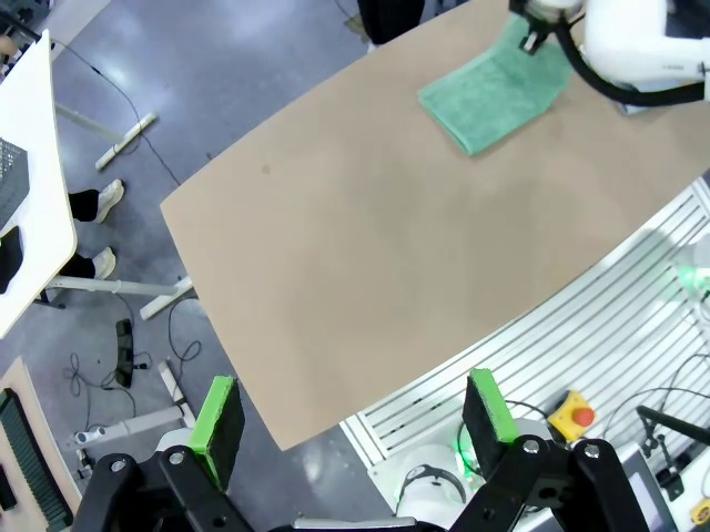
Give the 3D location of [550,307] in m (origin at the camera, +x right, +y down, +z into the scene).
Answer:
(0.408, 0.071, 0.767)

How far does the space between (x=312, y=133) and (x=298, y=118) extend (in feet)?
0.166

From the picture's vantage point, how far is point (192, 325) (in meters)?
1.783

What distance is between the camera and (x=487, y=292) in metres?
0.670

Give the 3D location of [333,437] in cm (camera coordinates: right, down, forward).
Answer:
(-8.8, 69.1, 160.1)

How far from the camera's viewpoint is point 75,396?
6.306 feet

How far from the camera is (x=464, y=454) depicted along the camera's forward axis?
0.744 meters

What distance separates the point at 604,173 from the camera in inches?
25.18

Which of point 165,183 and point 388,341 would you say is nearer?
point 388,341

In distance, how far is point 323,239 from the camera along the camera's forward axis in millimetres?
743

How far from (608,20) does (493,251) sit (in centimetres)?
43.7

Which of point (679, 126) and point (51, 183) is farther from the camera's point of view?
point (51, 183)

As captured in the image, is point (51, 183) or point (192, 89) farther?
point (192, 89)

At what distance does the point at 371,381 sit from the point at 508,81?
0.633 m

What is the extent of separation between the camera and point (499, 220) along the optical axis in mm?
677

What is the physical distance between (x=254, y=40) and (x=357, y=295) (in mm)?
1816

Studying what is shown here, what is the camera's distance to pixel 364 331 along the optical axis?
70.9 cm

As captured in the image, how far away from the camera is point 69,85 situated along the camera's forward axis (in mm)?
2244

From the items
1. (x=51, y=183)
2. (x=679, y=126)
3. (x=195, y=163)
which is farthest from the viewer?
(x=195, y=163)

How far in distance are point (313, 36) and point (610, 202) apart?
1721 millimetres

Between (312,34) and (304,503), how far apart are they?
7.395 feet

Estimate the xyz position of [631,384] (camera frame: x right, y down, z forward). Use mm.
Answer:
(607, 243, 710)

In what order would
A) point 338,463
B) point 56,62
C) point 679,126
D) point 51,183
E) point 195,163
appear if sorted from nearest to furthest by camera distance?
1. point 679,126
2. point 51,183
3. point 338,463
4. point 195,163
5. point 56,62
